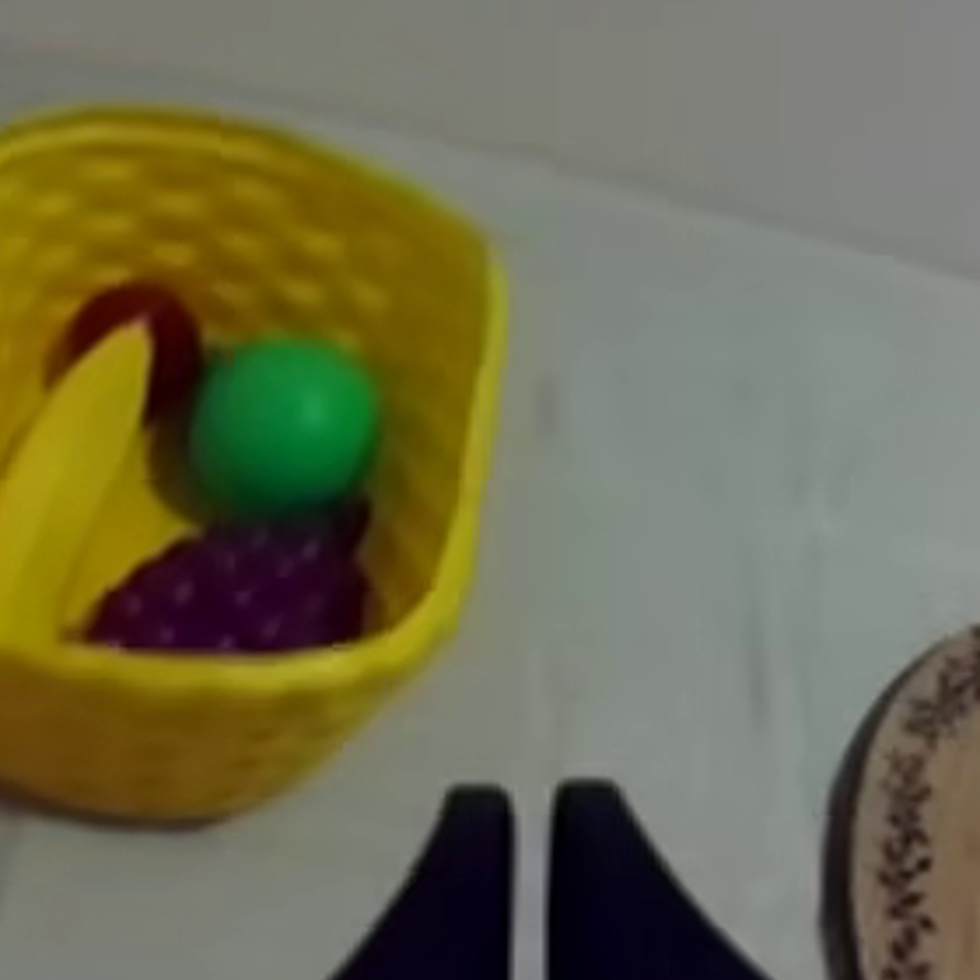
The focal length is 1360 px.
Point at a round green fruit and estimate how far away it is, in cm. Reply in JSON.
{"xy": [285, 428], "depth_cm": 43.7}
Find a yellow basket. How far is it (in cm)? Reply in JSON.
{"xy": [372, 701], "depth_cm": 34.9}
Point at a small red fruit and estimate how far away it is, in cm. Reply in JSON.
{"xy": [173, 355], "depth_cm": 47.5}
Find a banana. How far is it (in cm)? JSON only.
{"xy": [57, 474], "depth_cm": 42.3}
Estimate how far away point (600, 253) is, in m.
0.643
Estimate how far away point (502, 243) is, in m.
0.631
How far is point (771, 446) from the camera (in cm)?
57.5
